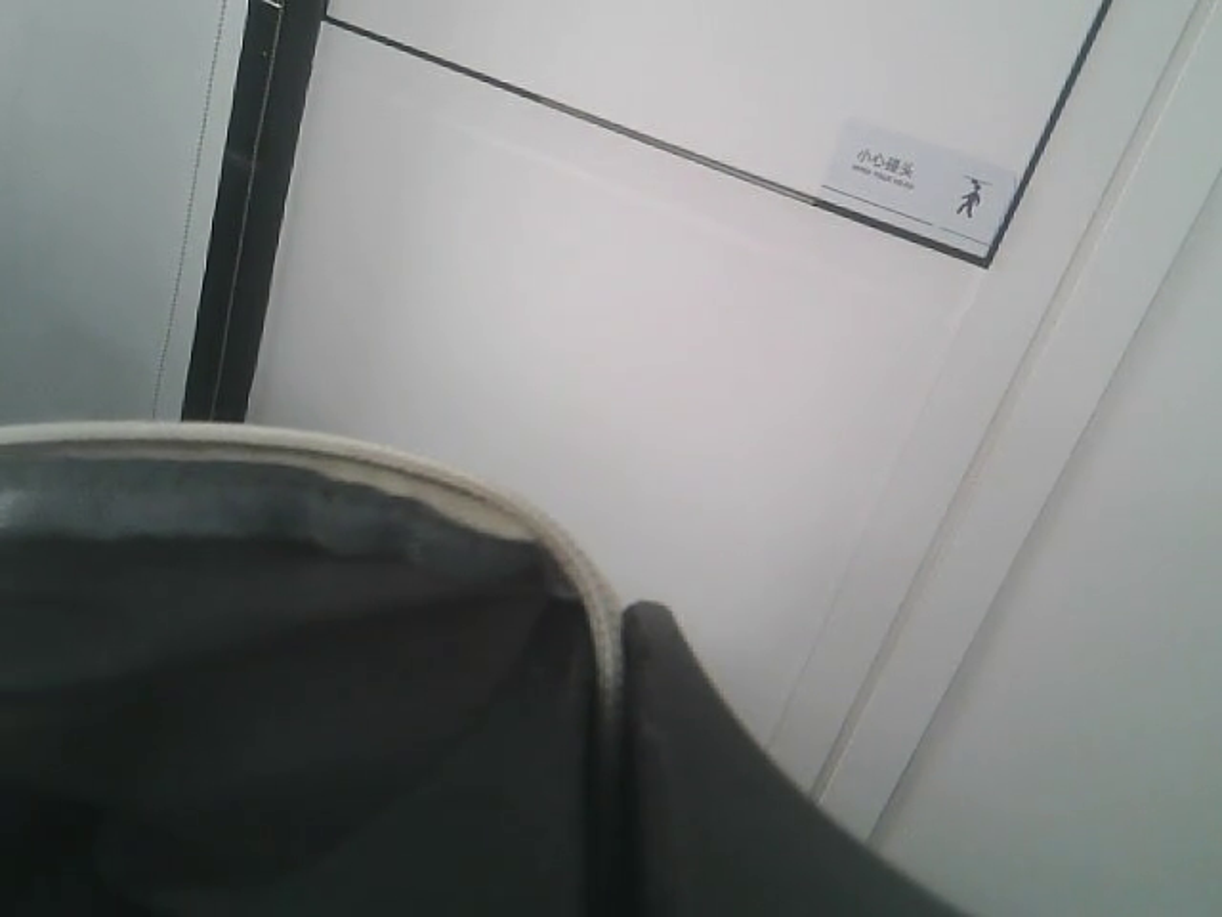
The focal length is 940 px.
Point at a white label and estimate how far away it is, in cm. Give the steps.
Pixel: (944, 195)
Edges: (835, 155), (1003, 217)
Size in the image = √((1003 − 835)² + (217 − 155)²) = 179 px
Physical size ≈ 13.4 cm
Distance = focal length × physical size / size in the image = 940 × 13.4 / 179 = 70.4 cm
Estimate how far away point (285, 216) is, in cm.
92.6
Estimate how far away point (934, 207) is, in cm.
72.5
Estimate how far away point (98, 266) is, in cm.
94.9
